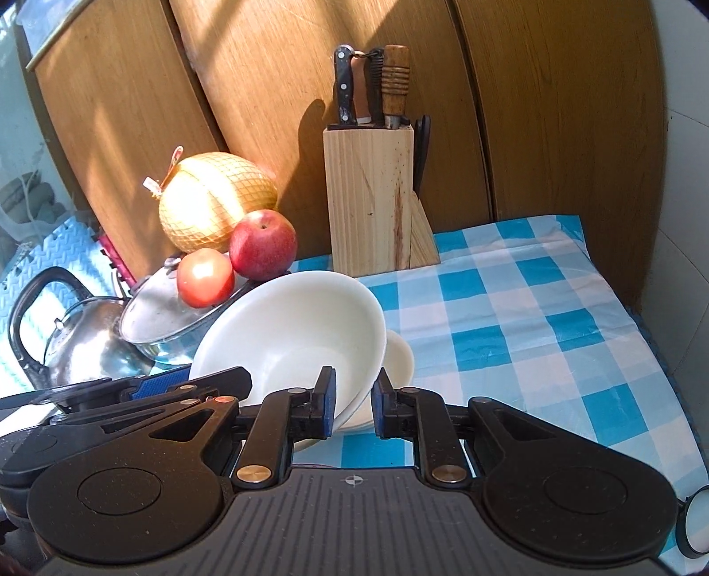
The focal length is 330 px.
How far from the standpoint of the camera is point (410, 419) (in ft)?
0.302

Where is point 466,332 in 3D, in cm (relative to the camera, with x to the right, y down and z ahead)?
(12.2, 3.5, 33.9)

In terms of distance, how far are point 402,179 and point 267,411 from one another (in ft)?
1.177

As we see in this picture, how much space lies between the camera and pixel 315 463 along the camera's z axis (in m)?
0.266

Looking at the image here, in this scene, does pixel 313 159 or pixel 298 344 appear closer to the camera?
pixel 298 344

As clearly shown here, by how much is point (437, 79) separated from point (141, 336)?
513mm

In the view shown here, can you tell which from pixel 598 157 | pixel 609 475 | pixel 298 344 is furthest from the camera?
pixel 598 157

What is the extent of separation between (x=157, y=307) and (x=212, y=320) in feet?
0.315

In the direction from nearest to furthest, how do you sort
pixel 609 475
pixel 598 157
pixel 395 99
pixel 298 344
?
pixel 609 475 → pixel 298 344 → pixel 395 99 → pixel 598 157

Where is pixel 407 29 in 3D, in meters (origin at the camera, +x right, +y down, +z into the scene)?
(0.071, -0.349, 0.319)

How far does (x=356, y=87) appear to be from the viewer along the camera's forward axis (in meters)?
0.360

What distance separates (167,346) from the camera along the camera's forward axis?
36.3cm

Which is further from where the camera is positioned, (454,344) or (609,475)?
(454,344)

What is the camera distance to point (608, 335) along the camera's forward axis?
0.888 ft

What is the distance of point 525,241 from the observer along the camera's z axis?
1.432 ft

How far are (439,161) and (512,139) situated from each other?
115 millimetres

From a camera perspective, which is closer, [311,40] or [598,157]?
[311,40]

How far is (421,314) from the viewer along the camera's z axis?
0.383m

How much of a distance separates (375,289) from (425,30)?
0.365 metres

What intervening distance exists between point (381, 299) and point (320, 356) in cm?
25.9

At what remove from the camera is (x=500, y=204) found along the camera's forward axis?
1.519ft

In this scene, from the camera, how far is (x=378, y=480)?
55mm

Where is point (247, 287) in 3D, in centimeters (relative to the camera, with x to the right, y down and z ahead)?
(-13.0, -1.5, 39.2)
